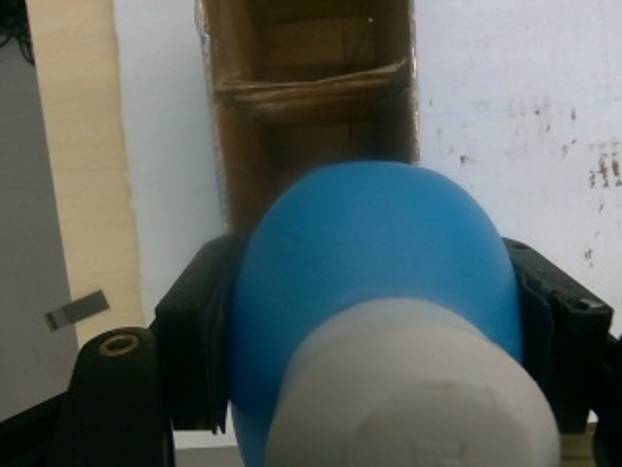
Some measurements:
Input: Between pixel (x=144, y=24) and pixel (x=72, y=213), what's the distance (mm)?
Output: 192 millimetres
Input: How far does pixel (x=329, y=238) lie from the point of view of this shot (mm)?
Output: 78 millimetres
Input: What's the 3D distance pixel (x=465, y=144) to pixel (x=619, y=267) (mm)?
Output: 182 millimetres
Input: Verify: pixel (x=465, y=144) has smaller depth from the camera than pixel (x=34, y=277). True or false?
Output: true
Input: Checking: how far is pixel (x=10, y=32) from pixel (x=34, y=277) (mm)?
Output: 614 millimetres
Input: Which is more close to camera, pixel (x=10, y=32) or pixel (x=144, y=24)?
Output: pixel (x=144, y=24)
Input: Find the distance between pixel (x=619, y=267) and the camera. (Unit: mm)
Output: 376 millimetres
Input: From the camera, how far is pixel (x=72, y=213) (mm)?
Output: 419 millimetres
